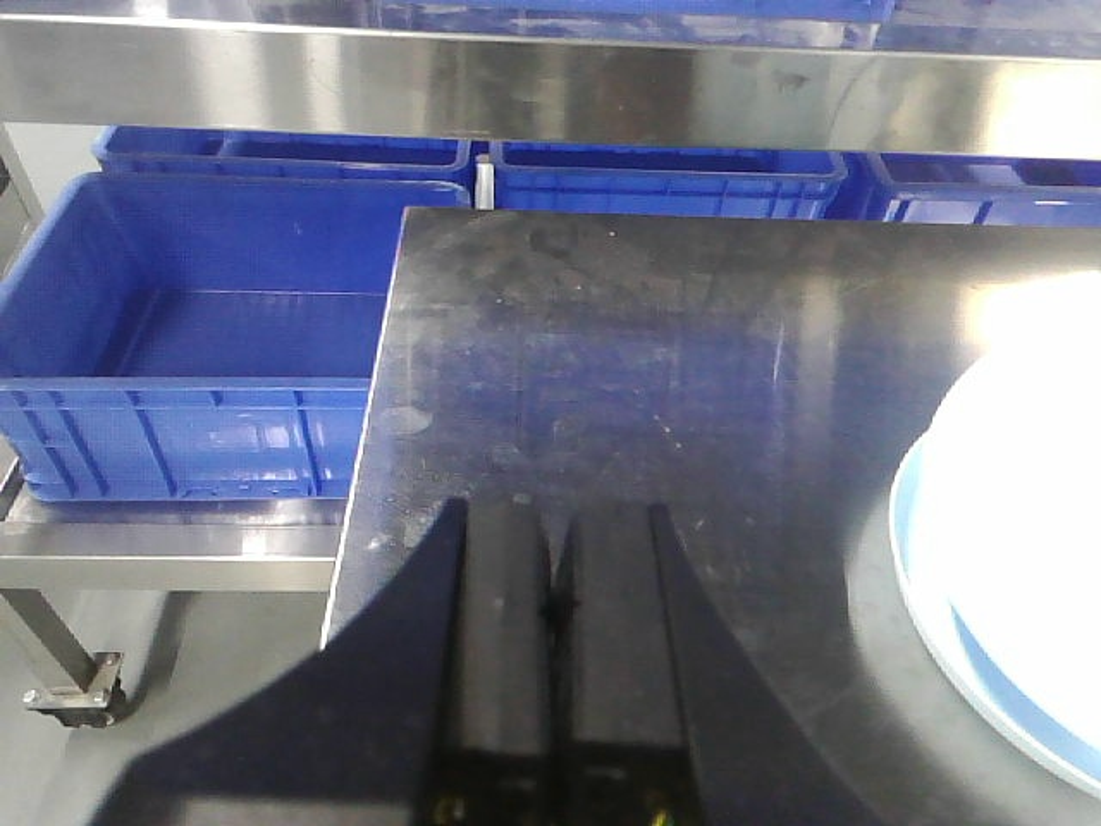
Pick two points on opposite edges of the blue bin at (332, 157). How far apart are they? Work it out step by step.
Physical size ≈ 41.3 cm
Endpoints: (93, 146), (471, 164)
Size in the image = sqrt((471 - 93)^2 + (164 - 146)^2) = 378 px
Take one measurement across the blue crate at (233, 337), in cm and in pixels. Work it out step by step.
Physical size ≈ 34.2 cm
Endpoints: (233, 179), (233, 498)
Size in the image = 498 - 179 = 319 px
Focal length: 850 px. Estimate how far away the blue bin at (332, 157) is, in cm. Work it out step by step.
Distance = focal length * physical size / size in the image = 850 * 41.3 / 378 = 92.9 cm
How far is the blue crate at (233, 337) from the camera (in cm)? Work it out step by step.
Distance = focal length * physical size / size in the image = 850 * 34.2 / 319 = 91.1 cm
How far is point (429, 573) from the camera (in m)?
0.098
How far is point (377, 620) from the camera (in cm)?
8.9
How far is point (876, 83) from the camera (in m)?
0.437
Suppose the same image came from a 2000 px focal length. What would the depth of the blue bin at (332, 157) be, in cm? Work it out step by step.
Distance = focal length * physical size / size in the image = 2000 * 41.3 / 378 = 218.5 cm
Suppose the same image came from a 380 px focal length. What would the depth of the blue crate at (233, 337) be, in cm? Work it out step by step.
Distance = focal length * physical size / size in the image = 380 * 34.2 / 319 = 40.7 cm
